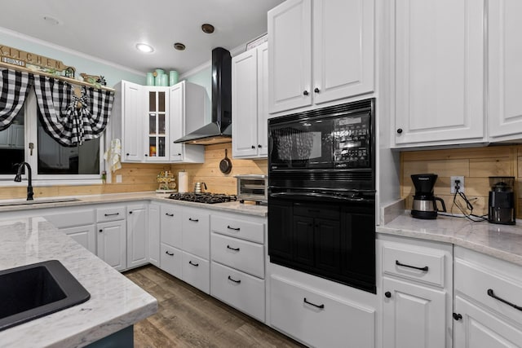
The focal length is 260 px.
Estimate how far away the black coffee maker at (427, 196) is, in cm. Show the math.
Edge pixels: (428, 173), (428, 219)
Real size ≈ 28.7 cm
Size in the image = 219 - 173 = 46 px
Distance from the camera = focal length * real size / size in the image = 260 * 28.7 / 46 = 162.2 cm
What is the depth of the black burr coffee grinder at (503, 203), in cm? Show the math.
Edge pixels: (501, 176), (501, 224)
Real size ≈ 26.5 cm
Size in the image = 224 - 176 = 48 px
Distance from the camera = focal length * real size / size in the image = 260 * 26.5 / 48 = 143.5 cm
